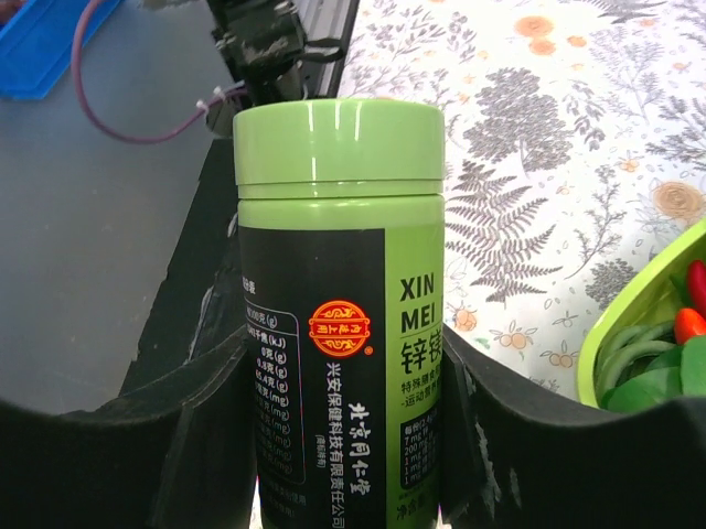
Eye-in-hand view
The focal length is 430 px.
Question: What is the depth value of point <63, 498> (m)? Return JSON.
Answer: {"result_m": 0.047}

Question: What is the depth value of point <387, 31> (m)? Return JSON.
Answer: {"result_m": 0.556}

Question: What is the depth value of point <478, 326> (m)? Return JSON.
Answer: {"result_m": 0.350}

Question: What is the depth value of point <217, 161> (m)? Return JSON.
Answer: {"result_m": 0.489}

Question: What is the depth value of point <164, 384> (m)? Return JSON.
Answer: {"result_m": 0.087}

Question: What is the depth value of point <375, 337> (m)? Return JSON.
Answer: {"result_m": 0.088}

